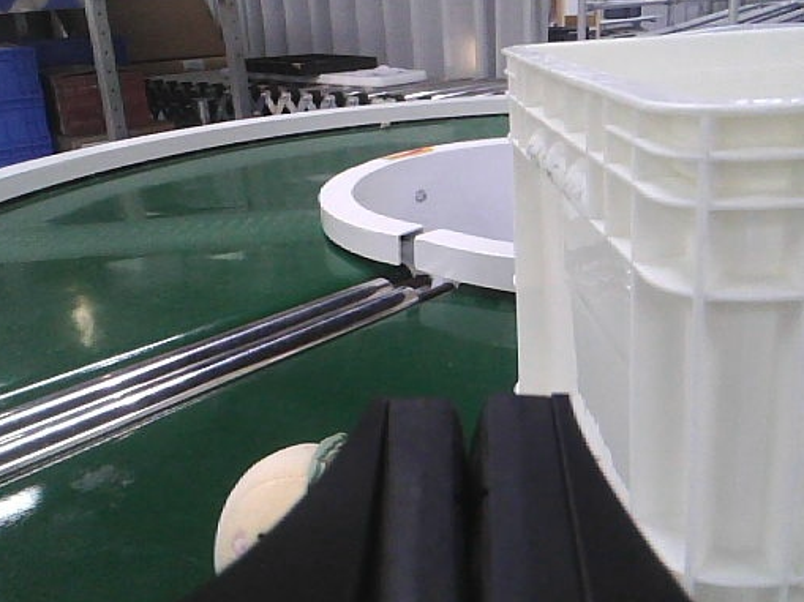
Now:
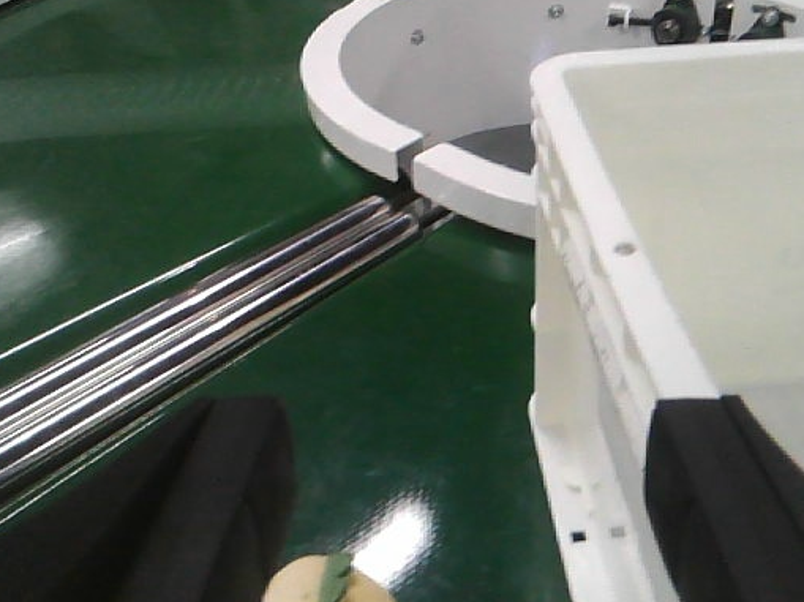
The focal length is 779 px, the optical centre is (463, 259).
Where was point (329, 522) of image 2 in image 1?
hidden
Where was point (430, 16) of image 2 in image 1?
[432, 179]
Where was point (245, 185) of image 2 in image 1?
[263, 276]
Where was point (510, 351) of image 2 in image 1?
[502, 362]
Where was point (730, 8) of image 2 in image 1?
hidden
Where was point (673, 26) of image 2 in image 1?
hidden
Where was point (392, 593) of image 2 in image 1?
hidden
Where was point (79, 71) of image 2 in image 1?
[120, 219]
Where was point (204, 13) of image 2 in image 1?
[233, 184]
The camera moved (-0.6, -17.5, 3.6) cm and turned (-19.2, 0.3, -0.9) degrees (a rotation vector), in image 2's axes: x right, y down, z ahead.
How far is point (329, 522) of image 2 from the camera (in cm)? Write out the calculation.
In image 1: hidden, so can't triangulate
Depth by eye ≈ 42.0 cm
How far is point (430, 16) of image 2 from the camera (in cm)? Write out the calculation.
In image 1: (432, 179)
Lens distortion: small
Corrected for the turn = (432, 179) rotated by (19.2, -0.3, 0.9) degrees = (428, -106)
Shift in y = -106 − 16 = -122 px
Pixels from centre = -106 − 259 = -365 px
Depth = (focal length × move down − pixels from centre × move ahead) / shift = (779 × (-17.5) − (-365) × 3.6) / (-122) = (-13632.5 − (-1314)) / (-122) = -12318.5 / (-122) = 101.0 cm
